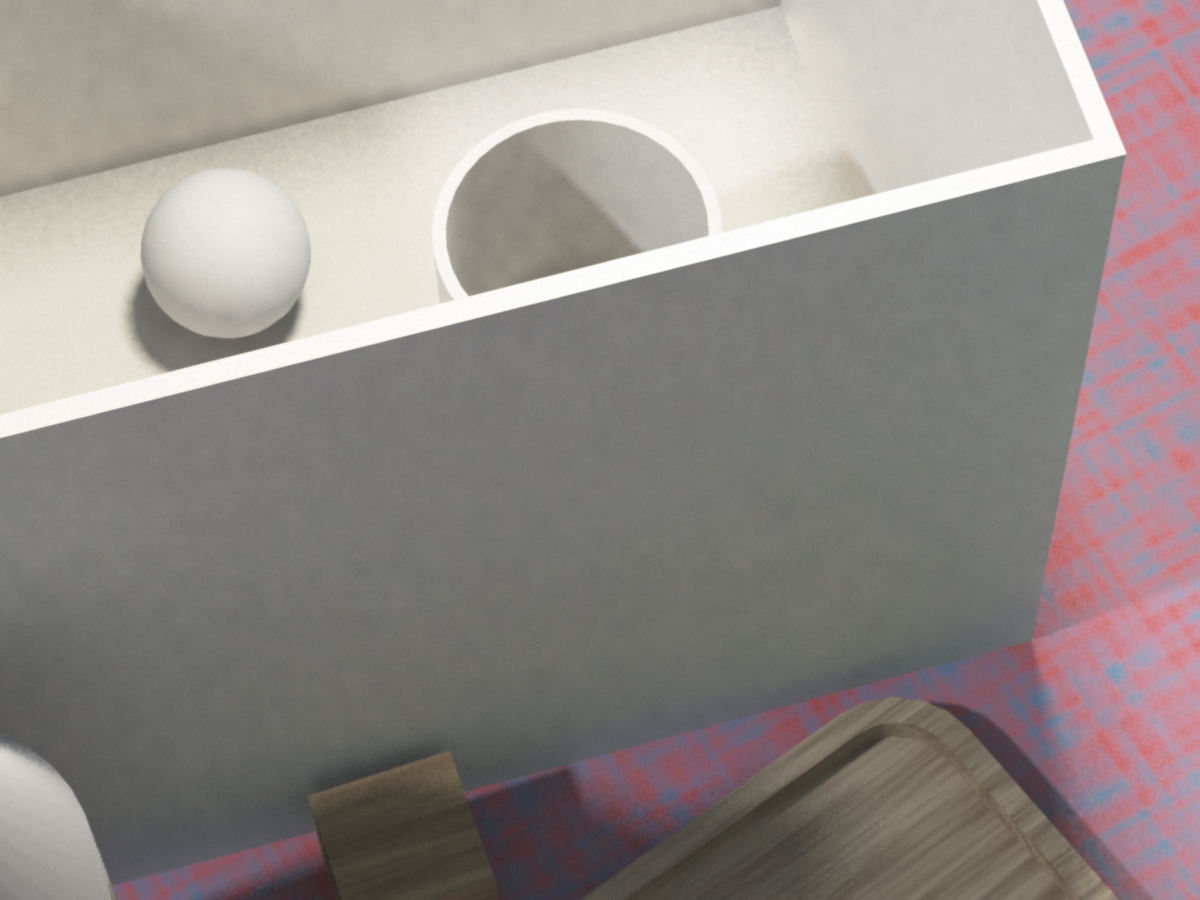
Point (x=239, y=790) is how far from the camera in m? about 0.854 m
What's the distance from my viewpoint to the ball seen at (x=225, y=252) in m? about 0.913 m
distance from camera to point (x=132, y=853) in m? about 0.868 m
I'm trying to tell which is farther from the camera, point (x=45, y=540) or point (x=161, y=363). point (x=161, y=363)
